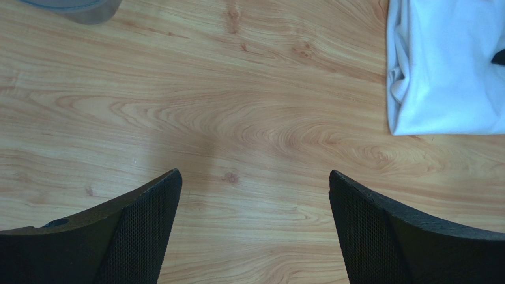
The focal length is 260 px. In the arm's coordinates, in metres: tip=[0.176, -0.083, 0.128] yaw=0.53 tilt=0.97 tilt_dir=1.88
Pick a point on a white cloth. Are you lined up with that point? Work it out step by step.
White cloth: pixel (446, 34)
Going straight down, the gripper lands at: (219, 169)
Offset right in the picture ≈ 0.302 m
Offset up in the picture ≈ 0.181 m
Picture right, in the arm's axes = (cos(yaw), sin(yaw)) = (cos(0.53), sin(0.53)) = (0.863, 0.506)
Picture up, in the arm's axes = (-sin(yaw), cos(yaw)) = (-0.506, 0.863)
Move = offset right × picture right + offset up × picture up = 0.302 × (0.863, 0.506) + 0.181 × (-0.506, 0.863) = (0.169, 0.309) m
Target = tip + move = (0.176, -0.083) + (0.169, 0.309) = (0.345, 0.226) m
Distance to move = √(0.169² + 0.309²) = 0.352 m
Lined up (within 0.02 m)? 0.352 ≥ 0.02, so no
